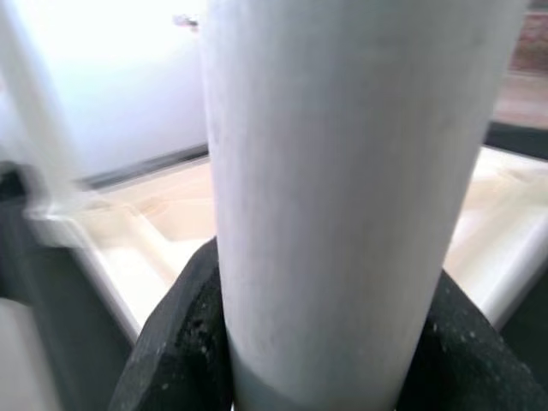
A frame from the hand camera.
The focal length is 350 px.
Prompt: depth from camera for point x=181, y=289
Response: 6.5 cm

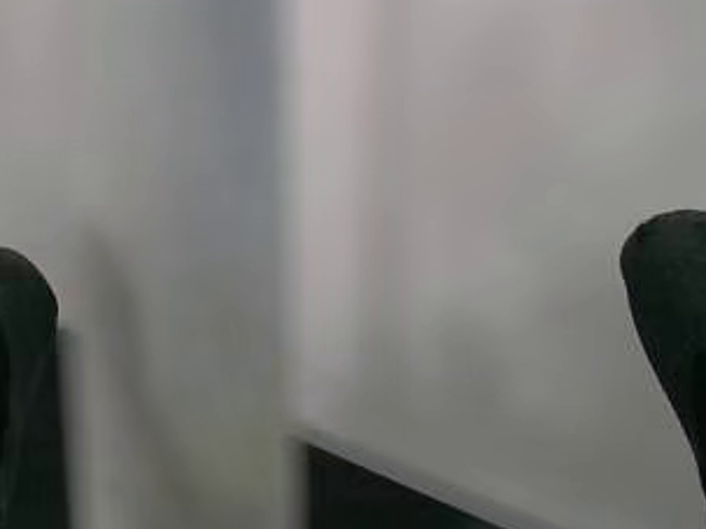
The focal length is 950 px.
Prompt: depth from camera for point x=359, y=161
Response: 57.0 cm

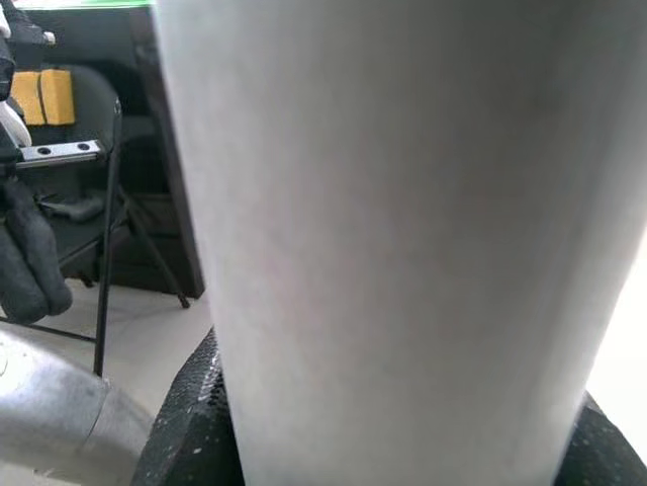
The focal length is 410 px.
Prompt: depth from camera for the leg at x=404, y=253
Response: 4.8 cm

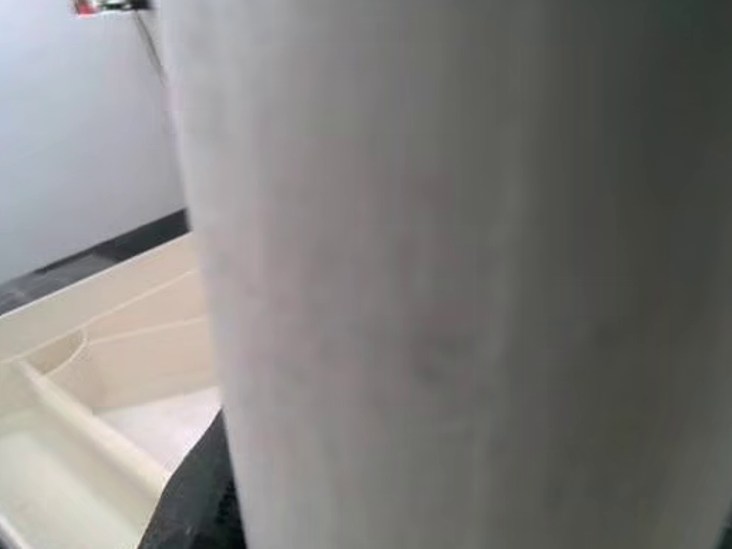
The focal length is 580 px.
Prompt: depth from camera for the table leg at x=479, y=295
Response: 5.1 cm

